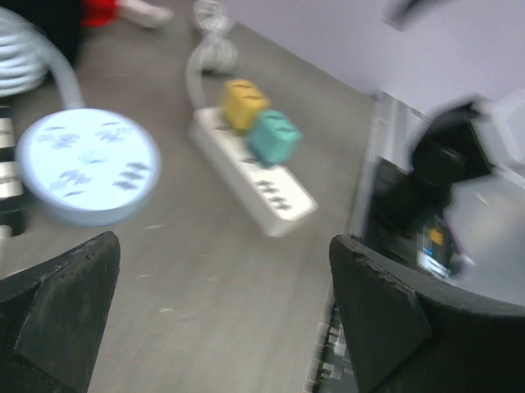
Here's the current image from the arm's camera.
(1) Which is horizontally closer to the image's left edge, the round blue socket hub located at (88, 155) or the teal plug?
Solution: the round blue socket hub
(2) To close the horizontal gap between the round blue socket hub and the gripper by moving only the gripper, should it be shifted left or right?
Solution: left
